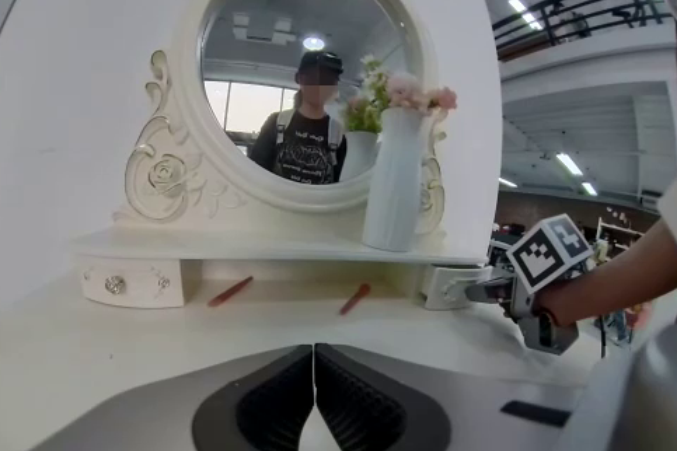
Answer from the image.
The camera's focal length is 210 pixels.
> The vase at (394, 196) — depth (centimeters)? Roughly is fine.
32 centimeters.
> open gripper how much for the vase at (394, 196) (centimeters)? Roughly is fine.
8 centimeters.
